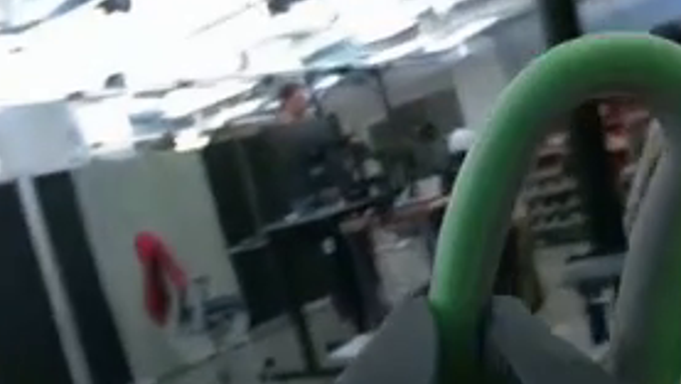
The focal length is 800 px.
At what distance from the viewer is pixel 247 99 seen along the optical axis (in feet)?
15.73

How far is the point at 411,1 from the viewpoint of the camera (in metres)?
4.81

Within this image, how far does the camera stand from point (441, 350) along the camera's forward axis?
0.303 ft

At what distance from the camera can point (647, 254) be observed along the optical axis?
0.10m

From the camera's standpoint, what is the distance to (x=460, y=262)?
100 mm

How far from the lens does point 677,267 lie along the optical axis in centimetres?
10.0
